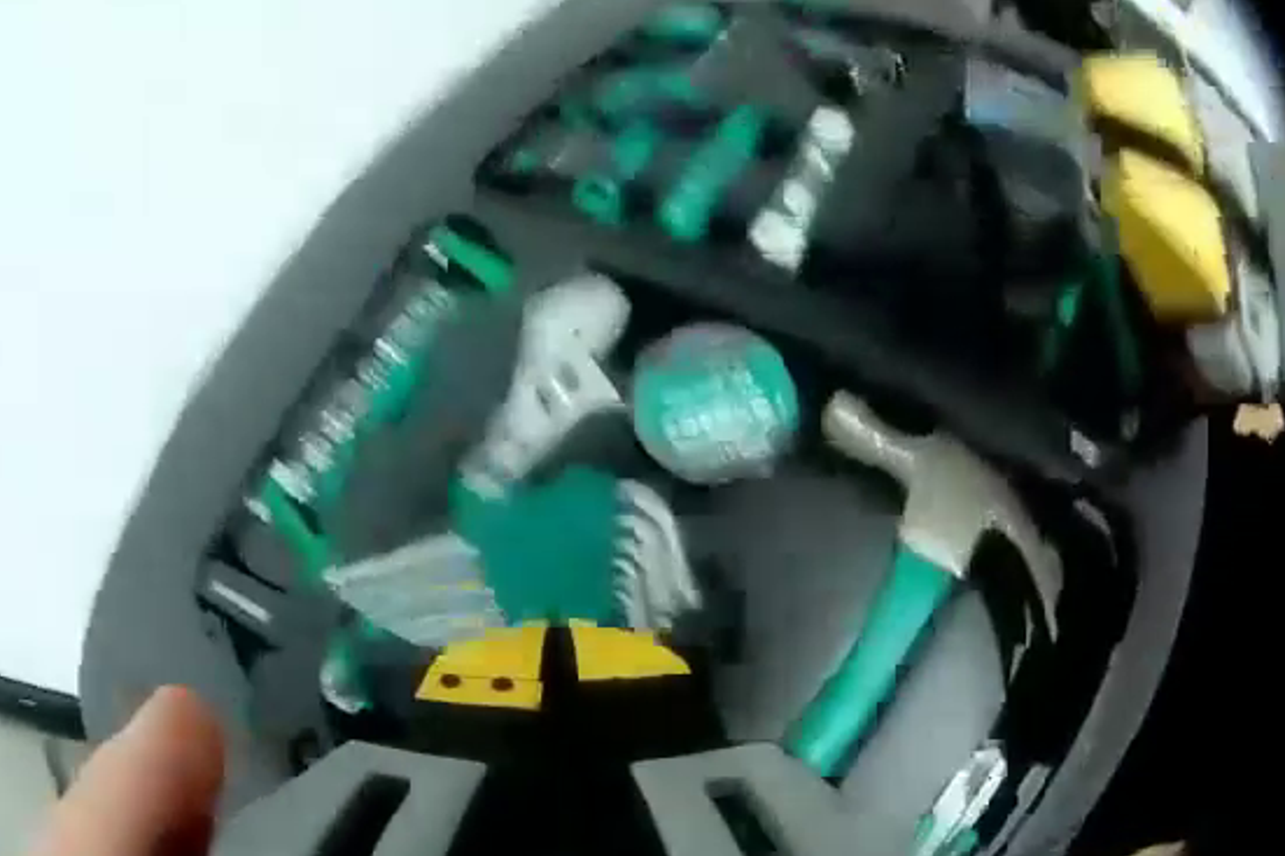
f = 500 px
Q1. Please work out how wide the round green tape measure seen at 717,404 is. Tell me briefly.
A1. It measures about 57 mm.

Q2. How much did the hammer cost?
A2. I can't tell from the photo.

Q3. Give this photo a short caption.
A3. Gripper over a tool case

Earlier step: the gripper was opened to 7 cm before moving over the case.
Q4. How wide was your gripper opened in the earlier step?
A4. 7 cm

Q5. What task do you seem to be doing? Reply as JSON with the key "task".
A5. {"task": "reaching into a tool case, possibly to pick up a tool"}

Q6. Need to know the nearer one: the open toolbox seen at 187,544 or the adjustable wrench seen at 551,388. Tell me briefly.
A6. It looks like the adjustable wrench is nearer.

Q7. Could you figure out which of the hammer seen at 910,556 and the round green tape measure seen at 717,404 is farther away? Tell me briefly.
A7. It would be the round green tape measure.

